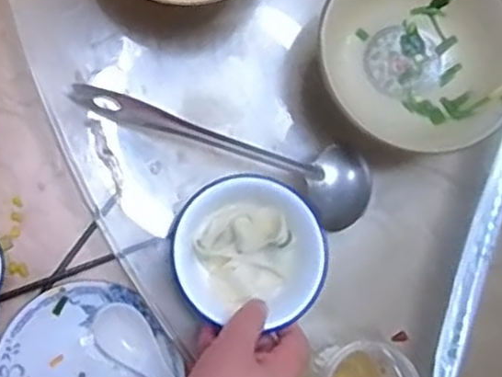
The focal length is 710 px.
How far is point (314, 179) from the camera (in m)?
0.55
